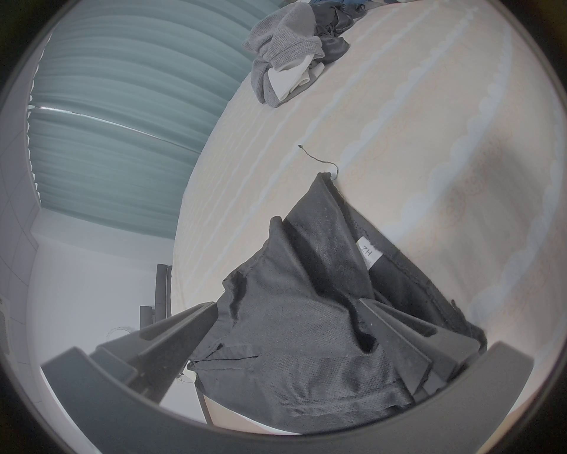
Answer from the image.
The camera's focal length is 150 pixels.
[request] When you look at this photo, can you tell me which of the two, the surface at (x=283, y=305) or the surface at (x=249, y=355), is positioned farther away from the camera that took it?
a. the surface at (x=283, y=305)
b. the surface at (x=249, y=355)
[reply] b. the surface at (x=249, y=355)
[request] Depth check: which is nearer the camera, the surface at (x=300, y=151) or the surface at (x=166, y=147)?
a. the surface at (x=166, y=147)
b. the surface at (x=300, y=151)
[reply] b. the surface at (x=300, y=151)
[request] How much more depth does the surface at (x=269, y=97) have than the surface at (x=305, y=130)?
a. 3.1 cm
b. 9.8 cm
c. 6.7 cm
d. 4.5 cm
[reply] c. 6.7 cm
